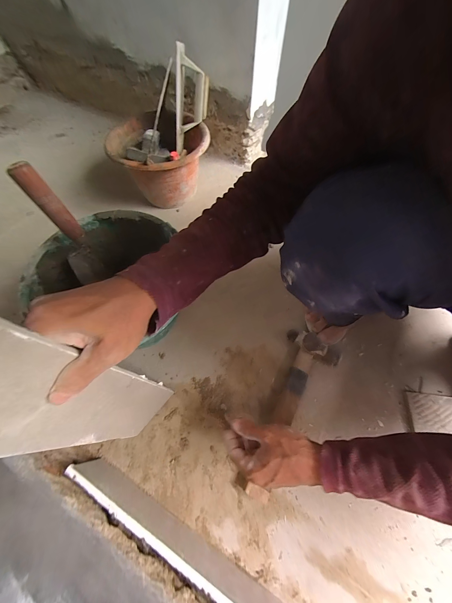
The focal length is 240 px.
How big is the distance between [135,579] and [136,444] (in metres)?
0.218

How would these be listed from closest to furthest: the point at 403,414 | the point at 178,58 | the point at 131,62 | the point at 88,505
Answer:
the point at 88,505, the point at 403,414, the point at 178,58, the point at 131,62

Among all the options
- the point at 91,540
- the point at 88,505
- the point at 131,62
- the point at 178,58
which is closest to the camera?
the point at 91,540

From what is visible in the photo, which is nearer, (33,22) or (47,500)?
(47,500)

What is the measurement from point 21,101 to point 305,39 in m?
1.002

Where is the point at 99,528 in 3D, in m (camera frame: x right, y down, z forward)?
(-0.153, 0.274, 0.290)

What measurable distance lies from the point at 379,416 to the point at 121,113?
113.8 centimetres

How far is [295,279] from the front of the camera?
22.7cm

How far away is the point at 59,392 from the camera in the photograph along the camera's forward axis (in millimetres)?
191

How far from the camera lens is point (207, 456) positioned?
0.422 metres

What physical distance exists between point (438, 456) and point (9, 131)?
1300mm

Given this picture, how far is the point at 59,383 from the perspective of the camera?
19.0cm

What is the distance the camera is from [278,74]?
66.0 cm

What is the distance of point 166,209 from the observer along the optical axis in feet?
2.251

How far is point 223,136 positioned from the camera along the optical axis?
74.4cm

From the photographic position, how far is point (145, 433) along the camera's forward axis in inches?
17.18

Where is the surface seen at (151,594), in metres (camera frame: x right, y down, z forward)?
(-0.069, 0.274, 0.224)

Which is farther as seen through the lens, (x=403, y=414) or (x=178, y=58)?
(x=178, y=58)

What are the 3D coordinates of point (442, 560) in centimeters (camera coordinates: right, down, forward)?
(32.5, 38.9, 36.0)

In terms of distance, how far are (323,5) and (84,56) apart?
0.707 meters

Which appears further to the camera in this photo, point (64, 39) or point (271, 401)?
point (64, 39)

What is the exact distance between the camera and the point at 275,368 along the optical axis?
0.487m

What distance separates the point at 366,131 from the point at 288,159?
0.263 ft
